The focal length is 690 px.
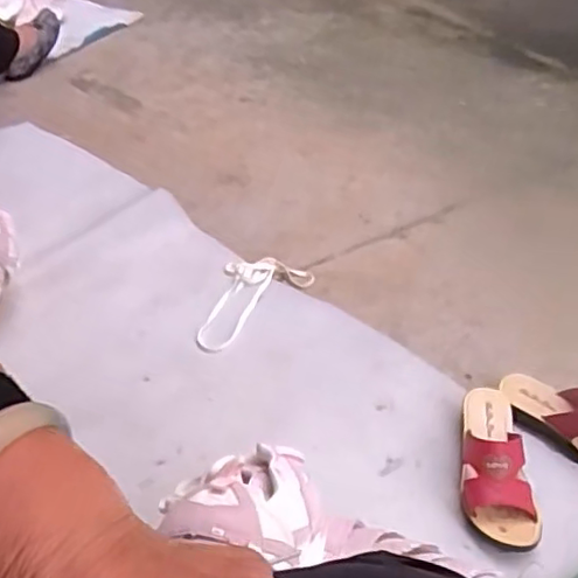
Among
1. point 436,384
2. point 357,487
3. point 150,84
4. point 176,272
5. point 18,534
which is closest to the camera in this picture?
point 18,534

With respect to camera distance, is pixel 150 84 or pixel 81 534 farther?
pixel 150 84

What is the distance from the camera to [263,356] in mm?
1048

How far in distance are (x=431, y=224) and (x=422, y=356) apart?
38.4 centimetres

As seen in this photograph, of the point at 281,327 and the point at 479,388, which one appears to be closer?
the point at 479,388

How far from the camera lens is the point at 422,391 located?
97.6cm

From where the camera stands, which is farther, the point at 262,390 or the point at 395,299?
the point at 395,299

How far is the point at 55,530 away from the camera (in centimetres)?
24.4

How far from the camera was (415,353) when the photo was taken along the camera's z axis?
104.4 centimetres

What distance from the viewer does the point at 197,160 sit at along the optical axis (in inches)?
59.31

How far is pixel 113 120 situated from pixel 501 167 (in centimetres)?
91.3

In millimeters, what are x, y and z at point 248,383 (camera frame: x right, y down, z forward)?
(-59, 139, 1017)

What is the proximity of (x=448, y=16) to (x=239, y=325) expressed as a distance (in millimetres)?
1527

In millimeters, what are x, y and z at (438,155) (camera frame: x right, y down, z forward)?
(332, -295, 1527)

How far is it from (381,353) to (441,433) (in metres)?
0.16

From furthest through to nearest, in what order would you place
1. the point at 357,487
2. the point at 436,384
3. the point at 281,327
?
1. the point at 281,327
2. the point at 436,384
3. the point at 357,487

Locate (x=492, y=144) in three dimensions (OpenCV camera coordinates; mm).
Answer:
(482, -343, 1625)

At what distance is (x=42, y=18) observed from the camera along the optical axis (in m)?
1.85

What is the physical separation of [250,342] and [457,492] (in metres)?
0.39

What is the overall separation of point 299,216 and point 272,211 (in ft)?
0.18

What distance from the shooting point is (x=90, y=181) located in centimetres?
147.7

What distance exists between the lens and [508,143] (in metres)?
1.64

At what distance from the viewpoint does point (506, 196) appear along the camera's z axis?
1.51 m
